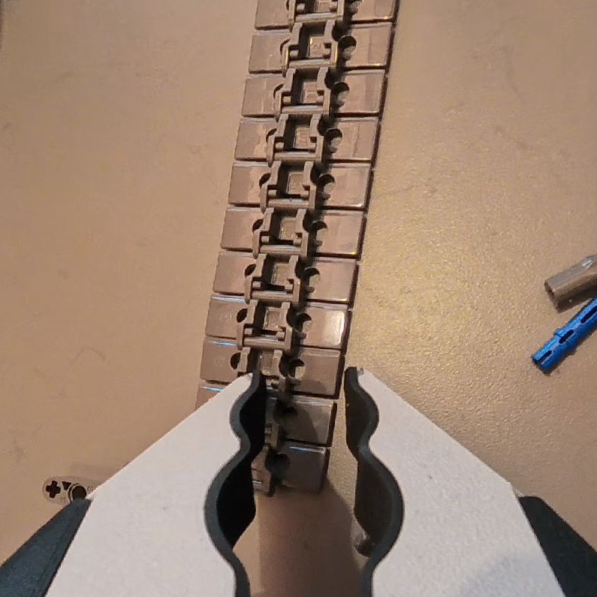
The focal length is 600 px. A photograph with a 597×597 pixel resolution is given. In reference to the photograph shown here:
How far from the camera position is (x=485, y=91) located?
16.5cm

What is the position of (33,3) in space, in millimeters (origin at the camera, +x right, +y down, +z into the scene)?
(-82, -86, 219)

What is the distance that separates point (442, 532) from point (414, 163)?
0.349ft

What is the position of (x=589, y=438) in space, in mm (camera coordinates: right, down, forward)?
(67, 33, 133)

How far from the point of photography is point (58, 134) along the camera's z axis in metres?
0.203

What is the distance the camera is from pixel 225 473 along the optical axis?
0.313ft

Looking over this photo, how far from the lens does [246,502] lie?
10.2 centimetres

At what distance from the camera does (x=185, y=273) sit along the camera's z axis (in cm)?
17.7

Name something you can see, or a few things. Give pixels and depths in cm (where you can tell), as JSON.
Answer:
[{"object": "blue pin", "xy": [579, 326], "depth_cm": 13.6}, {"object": "long grey toy track chain", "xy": [313, 112]}, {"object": "pale table", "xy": [55, 189], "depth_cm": 19.9}]

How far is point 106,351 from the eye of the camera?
7.02 inches

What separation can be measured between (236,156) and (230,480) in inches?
4.19

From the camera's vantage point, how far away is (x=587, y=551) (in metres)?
0.077

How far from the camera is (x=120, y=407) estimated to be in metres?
0.172
